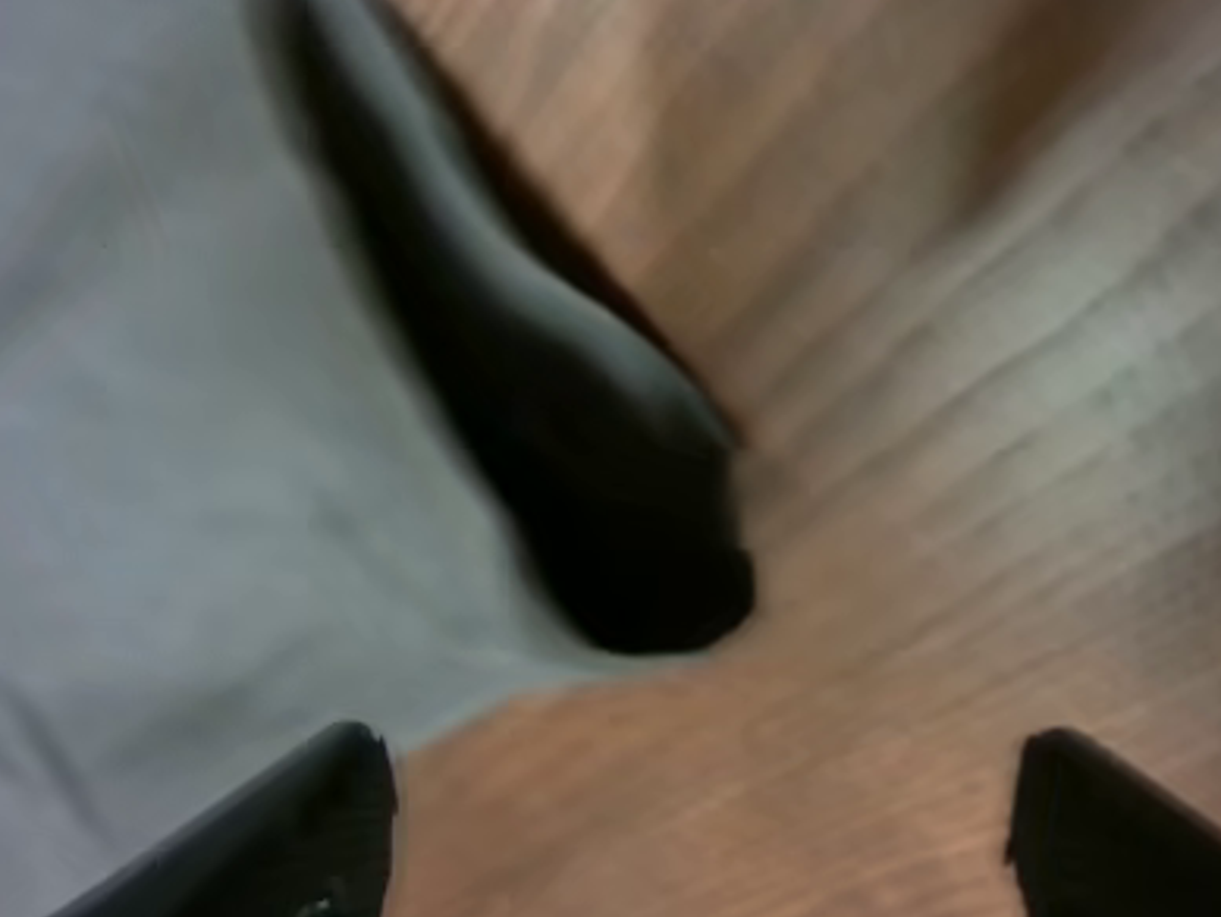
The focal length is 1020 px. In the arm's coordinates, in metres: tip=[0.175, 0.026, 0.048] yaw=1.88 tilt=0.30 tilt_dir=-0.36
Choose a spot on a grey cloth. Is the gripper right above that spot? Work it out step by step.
Grey cloth: at (105, 532)
Spot straight below the gripper: (785, 397)
Offset right in the image ≈ -0.128 m
Offset up in the image ≈ -0.053 m
Image right, in the arm's axes = (cos(yaw), sin(yaw)) = (cos(1.88), sin(1.88)) = (-0.304, 0.953)
Image up, in the arm's axes = (-sin(yaw), cos(yaw)) = (-0.953, -0.304)
Move = offset right · image right + offset up · image up = -0.128 · (-0.304, 0.953) + (-0.053) · (-0.953, -0.304) = (0.089, -0.106) m
New position = tip + move = (0.175, 0.026) + (0.089, -0.106) = (0.264, -0.080) m
Distance to move = √(0.089² + (-0.106)²) = 0.138 m
Lined up (within 0.02 m)? 0.138 ≥ 0.02, so no
